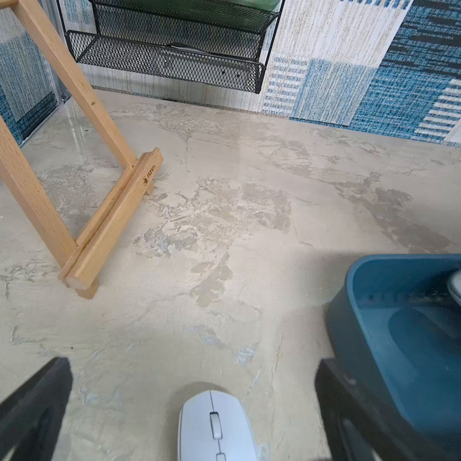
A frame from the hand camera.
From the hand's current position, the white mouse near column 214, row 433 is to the right.
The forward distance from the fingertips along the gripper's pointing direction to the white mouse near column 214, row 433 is 3.8 cm.
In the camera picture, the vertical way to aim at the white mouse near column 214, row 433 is down.
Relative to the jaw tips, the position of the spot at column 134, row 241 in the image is higher.
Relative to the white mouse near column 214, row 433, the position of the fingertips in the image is higher.
